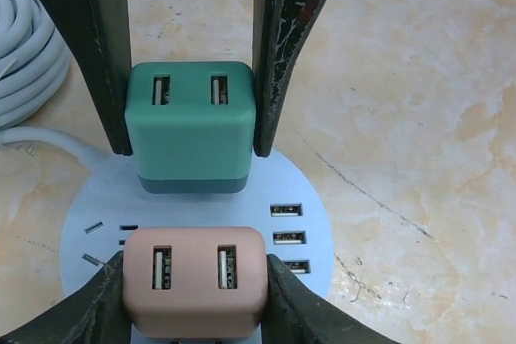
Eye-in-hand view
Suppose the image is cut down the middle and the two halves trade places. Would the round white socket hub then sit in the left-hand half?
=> no
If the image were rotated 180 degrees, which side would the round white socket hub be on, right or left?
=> right
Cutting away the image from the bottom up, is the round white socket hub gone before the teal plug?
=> yes
